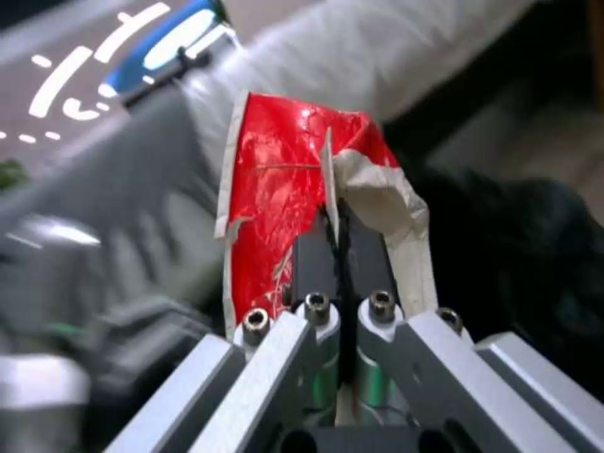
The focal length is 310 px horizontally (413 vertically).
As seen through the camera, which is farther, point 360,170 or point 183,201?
point 183,201

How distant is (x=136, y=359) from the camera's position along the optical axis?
0.165 meters

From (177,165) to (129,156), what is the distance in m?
0.077

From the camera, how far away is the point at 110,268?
48.1cm

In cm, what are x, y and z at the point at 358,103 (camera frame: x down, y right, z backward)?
(-18.2, 10.6, -59.2)

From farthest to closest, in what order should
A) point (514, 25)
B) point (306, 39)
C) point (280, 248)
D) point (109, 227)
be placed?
point (514, 25)
point (306, 39)
point (109, 227)
point (280, 248)

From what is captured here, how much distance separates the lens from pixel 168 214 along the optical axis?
1.666 feet

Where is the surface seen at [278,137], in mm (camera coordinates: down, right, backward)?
(-37, -13, -166)

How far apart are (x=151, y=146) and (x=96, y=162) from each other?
8.8 cm

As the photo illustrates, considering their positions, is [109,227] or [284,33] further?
[284,33]

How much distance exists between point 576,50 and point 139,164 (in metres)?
1.263

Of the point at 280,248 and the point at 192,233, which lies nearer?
the point at 280,248

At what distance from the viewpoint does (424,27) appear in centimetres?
64.5

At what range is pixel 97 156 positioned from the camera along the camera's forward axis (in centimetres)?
49.8

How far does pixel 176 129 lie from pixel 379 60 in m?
0.394

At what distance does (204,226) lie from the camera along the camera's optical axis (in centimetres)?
53.2

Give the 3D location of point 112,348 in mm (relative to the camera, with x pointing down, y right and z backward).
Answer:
(49, -105, -167)

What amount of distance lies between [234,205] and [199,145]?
0.408 m

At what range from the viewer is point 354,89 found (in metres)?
0.587

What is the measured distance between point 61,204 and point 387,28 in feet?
2.057

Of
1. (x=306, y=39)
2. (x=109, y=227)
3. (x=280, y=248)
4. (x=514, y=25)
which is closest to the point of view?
(x=280, y=248)

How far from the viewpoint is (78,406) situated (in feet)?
0.521

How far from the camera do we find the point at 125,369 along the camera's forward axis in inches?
6.43
